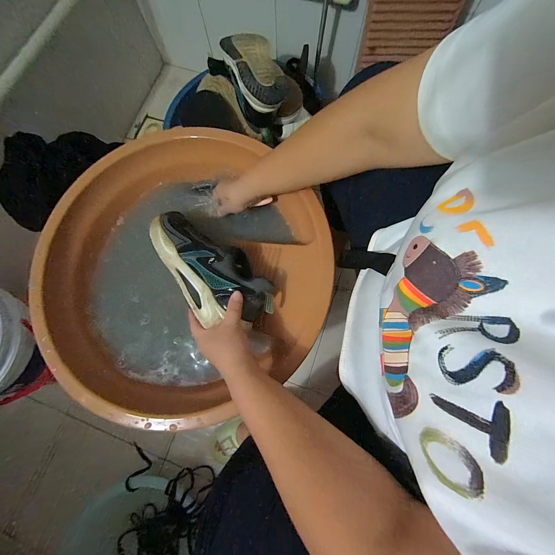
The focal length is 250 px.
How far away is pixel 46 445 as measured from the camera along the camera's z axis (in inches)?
26.51

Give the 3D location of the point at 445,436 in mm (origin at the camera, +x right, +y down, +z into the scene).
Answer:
(105, 100, 156)

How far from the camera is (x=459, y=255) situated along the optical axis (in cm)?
17.3

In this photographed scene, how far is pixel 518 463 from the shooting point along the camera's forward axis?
0.409 feet

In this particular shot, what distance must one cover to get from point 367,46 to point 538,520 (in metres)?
0.852

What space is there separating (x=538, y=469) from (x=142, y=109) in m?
1.524

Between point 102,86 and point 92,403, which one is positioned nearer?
point 92,403

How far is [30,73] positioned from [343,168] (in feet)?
4.120

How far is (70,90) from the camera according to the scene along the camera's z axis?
967 millimetres

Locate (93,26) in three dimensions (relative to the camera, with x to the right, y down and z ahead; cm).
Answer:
(-63.1, -85.9, 85.5)

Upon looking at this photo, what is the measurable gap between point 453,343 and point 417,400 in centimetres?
5.0

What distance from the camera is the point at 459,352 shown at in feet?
0.520

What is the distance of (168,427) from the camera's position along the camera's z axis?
0.354 metres

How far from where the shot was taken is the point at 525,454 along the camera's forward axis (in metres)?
0.124

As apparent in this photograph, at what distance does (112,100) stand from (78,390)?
1.226 metres

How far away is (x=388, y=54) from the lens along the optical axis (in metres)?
0.625

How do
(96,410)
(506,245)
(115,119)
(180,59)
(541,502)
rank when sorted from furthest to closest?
1. (115,119)
2. (180,59)
3. (96,410)
4. (506,245)
5. (541,502)

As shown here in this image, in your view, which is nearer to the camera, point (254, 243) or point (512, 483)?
point (512, 483)

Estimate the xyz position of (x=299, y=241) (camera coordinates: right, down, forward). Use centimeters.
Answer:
(4.0, -6.5, 45.1)

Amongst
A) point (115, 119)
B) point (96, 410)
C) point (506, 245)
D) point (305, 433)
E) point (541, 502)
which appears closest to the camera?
point (541, 502)

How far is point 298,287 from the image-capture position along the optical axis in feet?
1.325

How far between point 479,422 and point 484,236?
0.367 ft
